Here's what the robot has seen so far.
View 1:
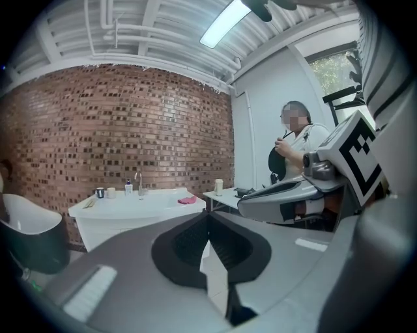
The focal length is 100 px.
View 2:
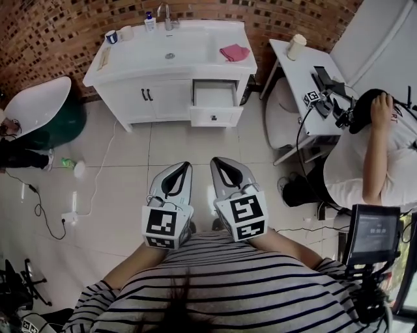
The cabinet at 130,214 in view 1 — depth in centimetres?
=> 48.4
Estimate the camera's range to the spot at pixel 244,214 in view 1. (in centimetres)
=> 11.5
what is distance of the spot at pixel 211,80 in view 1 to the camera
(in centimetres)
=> 146.8
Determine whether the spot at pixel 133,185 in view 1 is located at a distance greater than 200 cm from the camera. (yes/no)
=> No.
